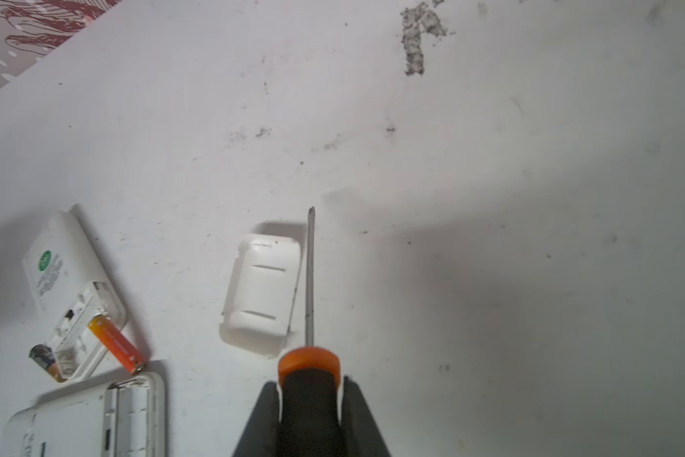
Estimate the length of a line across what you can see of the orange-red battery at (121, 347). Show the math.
True size ~ 4.3 cm
Endpoints: (93, 317), (141, 370)
Size in pixels = sqrt((141 - 93)**2 + (370 - 317)**2) = 72 px
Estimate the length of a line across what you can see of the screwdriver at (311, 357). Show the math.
True size ~ 1.5 cm
Endpoints: (282, 357), (338, 358)
Size in pixels = sqrt((338 - 282)**2 + (358 - 357)**2) = 56 px
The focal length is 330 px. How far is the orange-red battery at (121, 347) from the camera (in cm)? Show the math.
Distance = focal length * true size / size in pixels = 330 * 4.3 / 72 = 19.7 cm
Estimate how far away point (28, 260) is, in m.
0.266
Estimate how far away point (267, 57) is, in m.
0.234
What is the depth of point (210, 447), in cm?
16.3
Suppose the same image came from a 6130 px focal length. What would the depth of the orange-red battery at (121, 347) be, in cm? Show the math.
Distance = focal length * true size / size in pixels = 6130 * 4.3 / 72 = 366.1 cm
